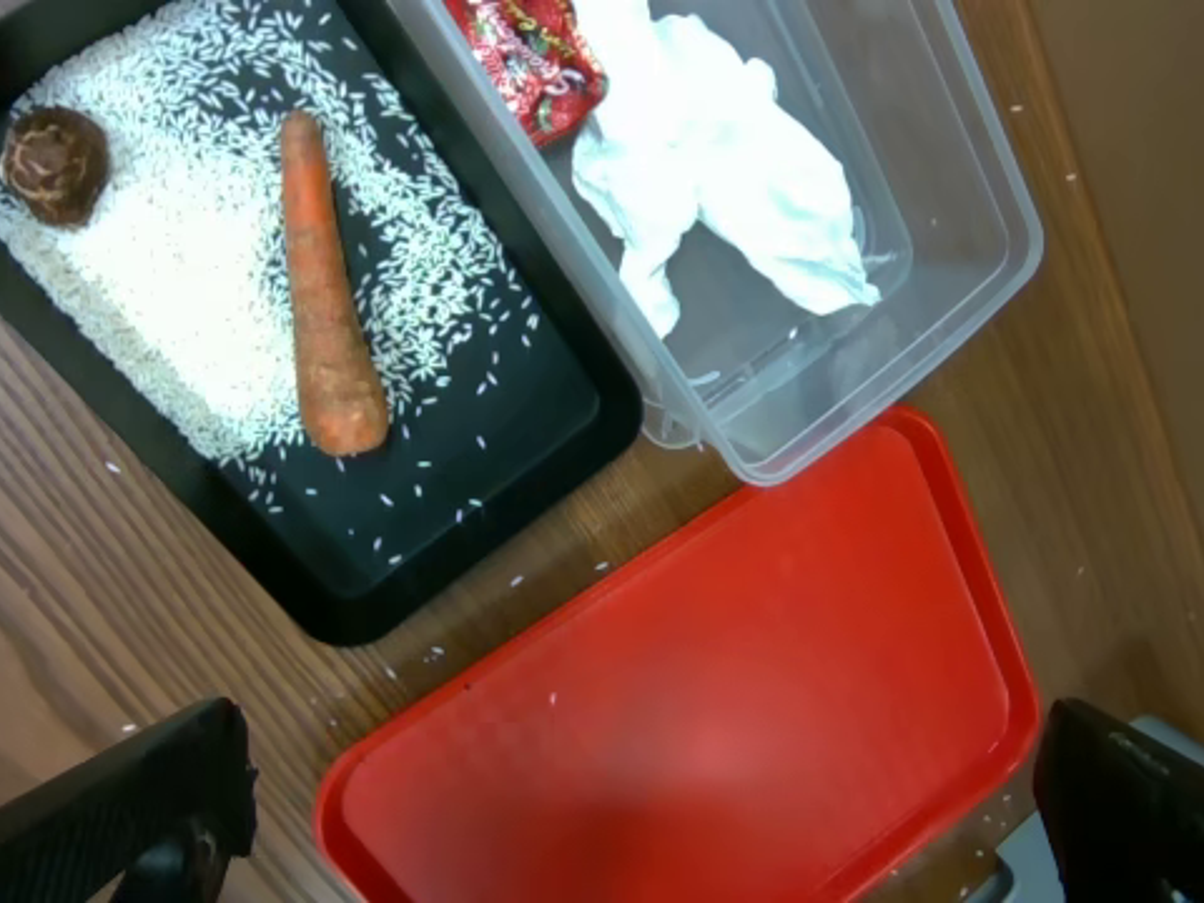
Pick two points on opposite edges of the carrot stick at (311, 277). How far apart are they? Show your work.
True size ≈ 13.0 cm
Endpoints: (281, 151), (355, 453)
Size in pixels = √((355 - 281)² + (453 - 151)²) = 311 px
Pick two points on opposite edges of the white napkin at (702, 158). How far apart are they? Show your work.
True size ≈ 10.7 cm
Endpoints: (581, 194), (805, 128)
Size in pixels = √((805 - 581)² + (194 - 128)²) = 234 px
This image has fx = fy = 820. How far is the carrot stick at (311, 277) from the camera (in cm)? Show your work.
Distance = focal length · true size / size in pixels = 820 · 13.0 / 311 = 34.3 cm
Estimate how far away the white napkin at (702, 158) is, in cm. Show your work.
Distance = focal length · true size / size in pixels = 820 · 10.7 / 234 = 37.5 cm
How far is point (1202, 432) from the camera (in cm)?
54.5
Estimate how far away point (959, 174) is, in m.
0.38
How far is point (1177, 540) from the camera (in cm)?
59.6
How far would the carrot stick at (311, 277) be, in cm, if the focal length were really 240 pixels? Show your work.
Distance = focal length · true size / size in pixels = 240 · 13.0 / 311 = 10.0 cm
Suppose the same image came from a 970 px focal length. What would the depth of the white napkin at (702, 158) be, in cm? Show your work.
Distance = focal length · true size / size in pixels = 970 · 10.7 / 234 = 44.4 cm
